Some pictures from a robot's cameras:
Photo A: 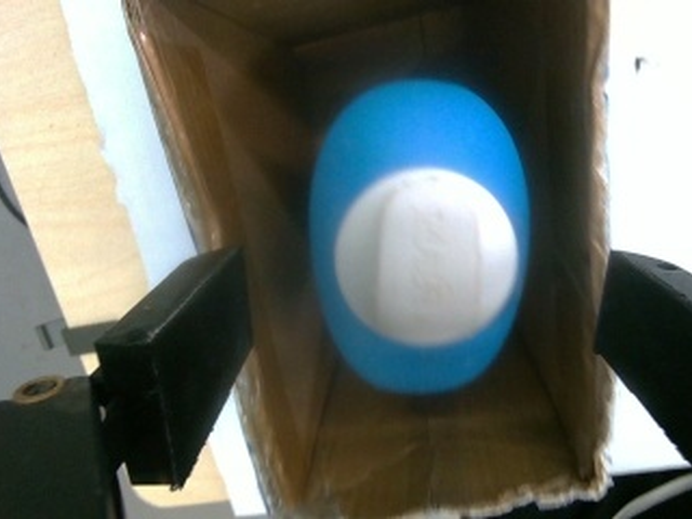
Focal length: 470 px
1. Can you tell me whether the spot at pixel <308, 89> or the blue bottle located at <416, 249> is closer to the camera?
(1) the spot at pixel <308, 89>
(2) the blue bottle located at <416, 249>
(2) the blue bottle located at <416, 249>
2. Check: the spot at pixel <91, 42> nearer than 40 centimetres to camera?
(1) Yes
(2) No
(1) Yes
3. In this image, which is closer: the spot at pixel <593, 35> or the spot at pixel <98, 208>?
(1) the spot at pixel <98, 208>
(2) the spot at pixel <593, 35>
(2) the spot at pixel <593, 35>
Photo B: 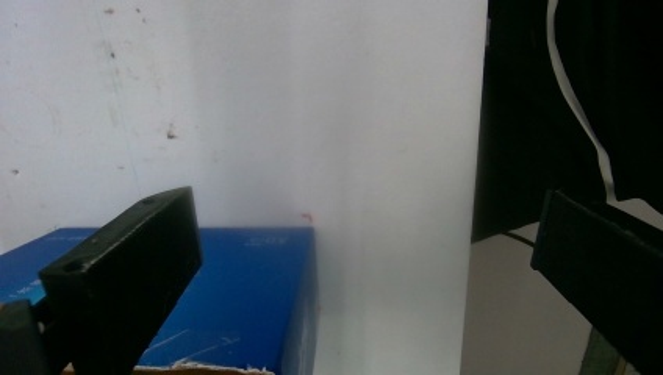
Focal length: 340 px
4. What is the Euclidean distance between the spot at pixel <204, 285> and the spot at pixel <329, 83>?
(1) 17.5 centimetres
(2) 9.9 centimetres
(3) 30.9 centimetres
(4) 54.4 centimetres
(1) 17.5 centimetres
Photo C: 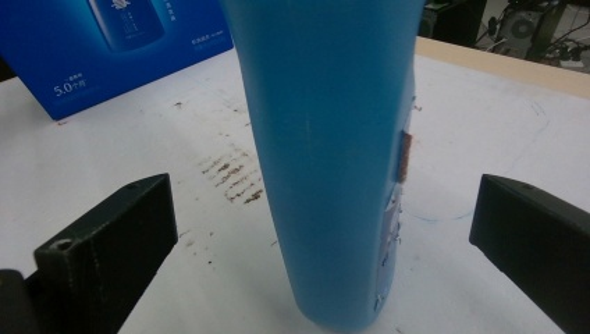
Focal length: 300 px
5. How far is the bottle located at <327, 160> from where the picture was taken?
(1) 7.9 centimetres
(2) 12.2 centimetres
(1) 7.9 centimetres
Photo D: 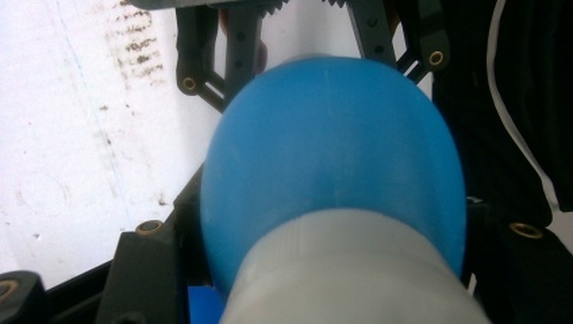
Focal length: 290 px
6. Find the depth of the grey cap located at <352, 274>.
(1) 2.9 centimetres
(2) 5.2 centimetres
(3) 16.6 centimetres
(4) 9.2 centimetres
(2) 5.2 centimetres
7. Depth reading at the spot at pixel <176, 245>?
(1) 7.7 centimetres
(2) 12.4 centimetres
(1) 7.7 centimetres
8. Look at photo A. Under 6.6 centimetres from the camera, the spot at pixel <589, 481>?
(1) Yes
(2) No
(2) No
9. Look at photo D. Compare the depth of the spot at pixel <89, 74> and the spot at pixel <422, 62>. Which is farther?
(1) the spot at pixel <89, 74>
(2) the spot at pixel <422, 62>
(1) the spot at pixel <89, 74>
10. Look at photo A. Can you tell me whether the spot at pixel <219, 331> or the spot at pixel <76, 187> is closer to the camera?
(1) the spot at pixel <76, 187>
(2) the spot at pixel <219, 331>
(2) the spot at pixel <219, 331>
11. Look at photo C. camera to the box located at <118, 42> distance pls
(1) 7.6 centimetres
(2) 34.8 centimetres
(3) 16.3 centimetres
(2) 34.8 centimetres
